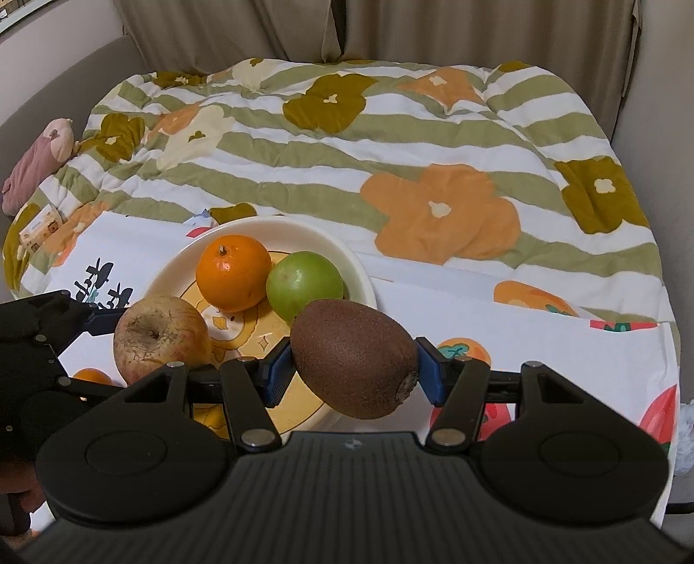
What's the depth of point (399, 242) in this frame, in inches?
19.9 inches

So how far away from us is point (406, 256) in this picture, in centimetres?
48.9 centimetres

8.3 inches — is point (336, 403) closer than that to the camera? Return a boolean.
true

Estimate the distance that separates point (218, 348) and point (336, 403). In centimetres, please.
14.8 centimetres

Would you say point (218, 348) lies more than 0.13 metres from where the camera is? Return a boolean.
true

